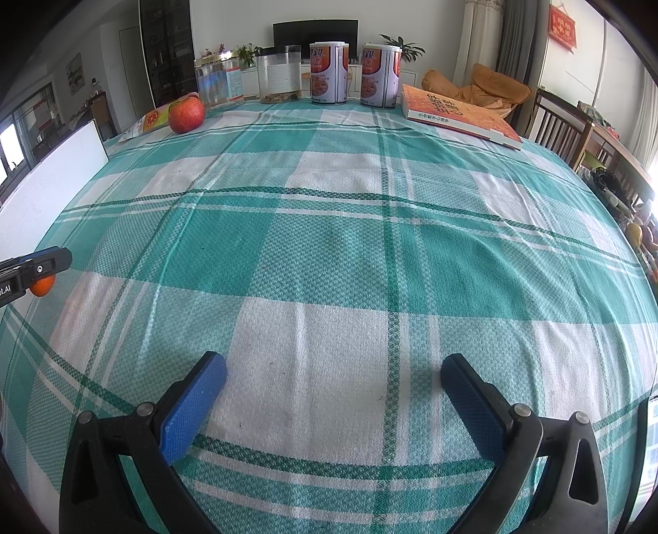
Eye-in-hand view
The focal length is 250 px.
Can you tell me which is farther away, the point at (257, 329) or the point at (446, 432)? I'd go with the point at (257, 329).
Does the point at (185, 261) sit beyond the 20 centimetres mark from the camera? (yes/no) No.
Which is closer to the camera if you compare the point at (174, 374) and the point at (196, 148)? The point at (174, 374) is nearer.
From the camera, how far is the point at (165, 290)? Approximately 13.2 centimetres.
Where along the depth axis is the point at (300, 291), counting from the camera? It's roughly 13.3 centimetres from the lens.
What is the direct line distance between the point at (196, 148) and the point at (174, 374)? 28.3 centimetres or so.
